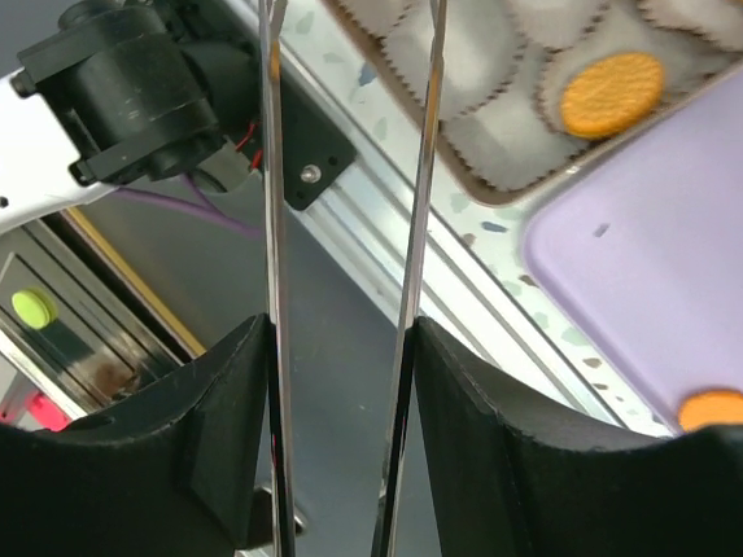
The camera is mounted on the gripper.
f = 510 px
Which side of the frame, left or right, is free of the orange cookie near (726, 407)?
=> Left
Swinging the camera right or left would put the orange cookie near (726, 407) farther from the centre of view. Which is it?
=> Left
